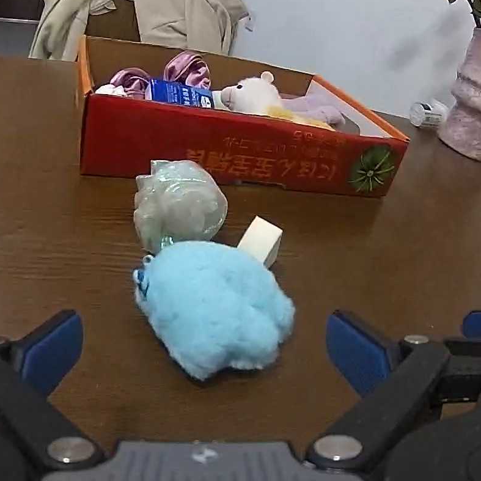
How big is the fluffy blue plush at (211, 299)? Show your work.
Real span ≈ 8.2 cm
Edges: (172, 243), (259, 369)
Span in pixels = √((259 - 172)² + (369 - 243)²) = 153 px
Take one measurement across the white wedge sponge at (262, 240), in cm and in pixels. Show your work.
Real span ≈ 2.5 cm
Edges: (245, 230), (278, 250)
Span in pixels = √((278 - 245)² + (250 - 230)²) = 39 px
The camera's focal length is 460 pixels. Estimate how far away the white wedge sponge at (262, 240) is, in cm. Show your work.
Distance from the camera = focal length × real span / span in pixels = 460 × 2.5 / 39 = 29.5 cm
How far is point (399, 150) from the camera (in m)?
0.443
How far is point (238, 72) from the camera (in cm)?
59.0
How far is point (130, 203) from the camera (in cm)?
34.9
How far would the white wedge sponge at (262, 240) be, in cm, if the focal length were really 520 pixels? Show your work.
Distance from the camera = focal length × real span / span in pixels = 520 × 2.5 / 39 = 33.3 cm
